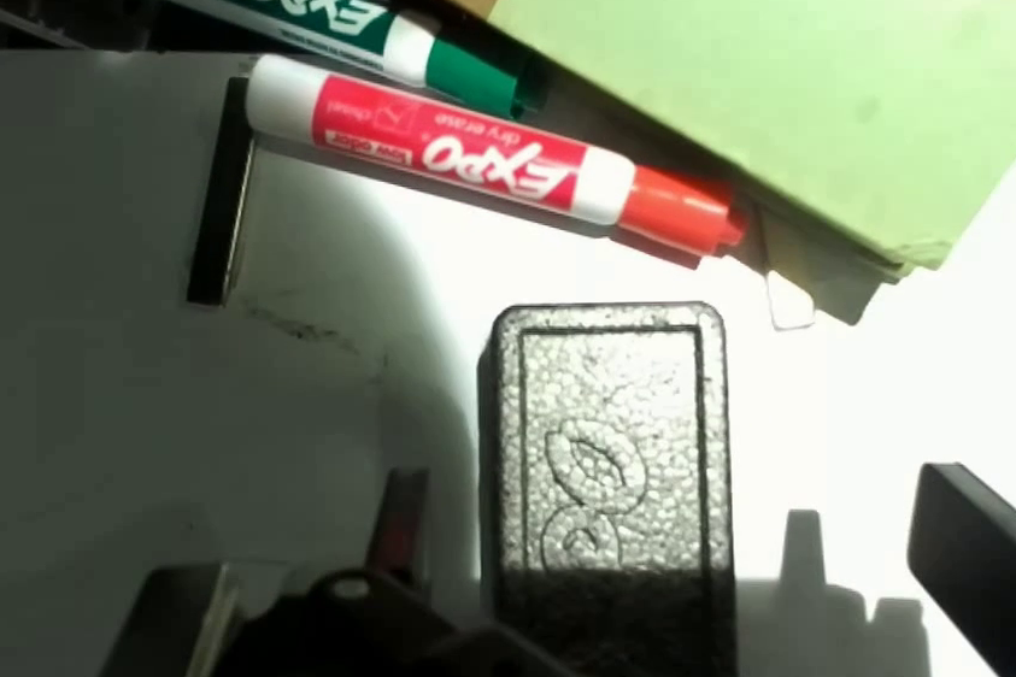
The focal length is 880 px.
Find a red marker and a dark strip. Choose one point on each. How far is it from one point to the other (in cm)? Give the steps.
Red marker: at (470, 146), depth: about 20.3 cm
Dark strip: at (223, 201), depth: about 22.2 cm
Offset across the image: about 6.4 cm
Depth offset = 22.2 - 20.3 = 1.9 cm
Total distance = sqrt(offset across the image^2 + depth offset^2) = sqrt(6.4^2 + 1.9^2) = 6.7 cm
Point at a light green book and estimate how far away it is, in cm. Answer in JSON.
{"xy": [785, 81], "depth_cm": 17.9}
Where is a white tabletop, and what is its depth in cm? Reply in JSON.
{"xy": [71, 395], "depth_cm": 23.1}
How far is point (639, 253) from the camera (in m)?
0.214
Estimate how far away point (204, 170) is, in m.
0.225
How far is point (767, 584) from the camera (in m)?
0.216
